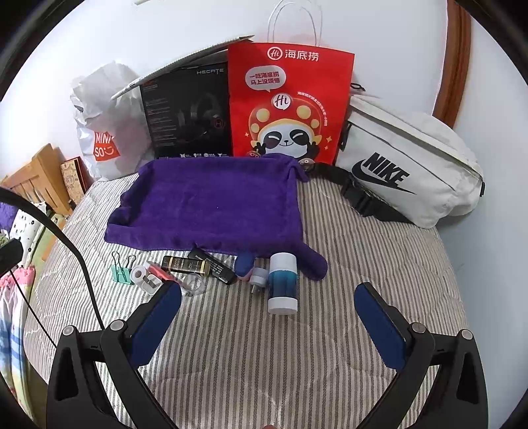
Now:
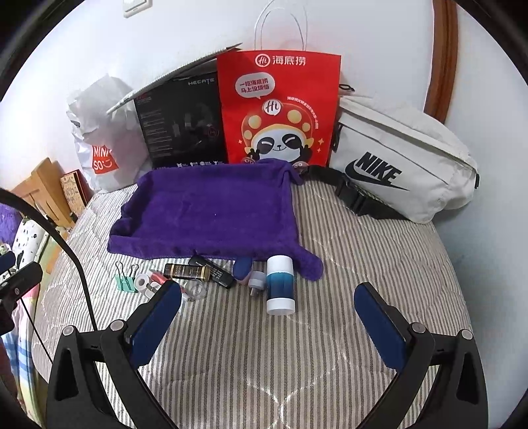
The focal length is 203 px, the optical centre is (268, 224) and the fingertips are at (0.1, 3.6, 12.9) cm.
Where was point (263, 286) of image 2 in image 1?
[264, 284]
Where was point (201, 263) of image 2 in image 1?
[201, 257]
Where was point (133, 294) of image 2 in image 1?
[129, 286]
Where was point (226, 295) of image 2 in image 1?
[226, 291]
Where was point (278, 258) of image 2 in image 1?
[281, 256]
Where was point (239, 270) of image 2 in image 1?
[240, 266]
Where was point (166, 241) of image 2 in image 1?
[166, 232]
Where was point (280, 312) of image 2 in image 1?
[282, 311]
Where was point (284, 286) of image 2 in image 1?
[287, 284]
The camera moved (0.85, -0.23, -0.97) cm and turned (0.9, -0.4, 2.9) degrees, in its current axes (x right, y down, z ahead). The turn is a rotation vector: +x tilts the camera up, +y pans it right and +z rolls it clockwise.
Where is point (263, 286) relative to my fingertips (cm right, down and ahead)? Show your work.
Match in image 1: (264, 284)
Lens distortion: small
Without the rotation = (264, 284) rotated by (-0.9, 0.4, -2.9) degrees = (269, 288)
Disparity in x = 269 - 263 = 6 px, too small to triangulate
Depth by eye ≈ 26.1 cm
Right of the camera ≈ -0.7 cm
Down from the camera ≈ 8.2 cm
Offset = (right, down, depth) - fingertips = (-0.7, 8.2, 26.1) - (0.1, 3.6, 12.9) = (-0.8, 4.6, 13.2) cm
Between the fingers? no
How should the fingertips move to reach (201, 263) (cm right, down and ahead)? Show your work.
Match in image 1: (201, 257)
Lens distortion: small
Without the rotation = (201, 257) rotated by (-0.9, 0.4, -2.9) degrees = (204, 264)
Disparity in x = 204 - 201 = 3 px, too small to triangulate
Depth by eye ≈ 28.9 cm
Right of the camera ≈ -10.1 cm
Down from the camera ≈ 5.9 cm
Offset = (right, down, depth) - fingertips = (-10.1, 5.9, 28.9) - (0.1, 3.6, 12.9) = (-10.2, 2.3, 16.0) cm
Between the fingers? no
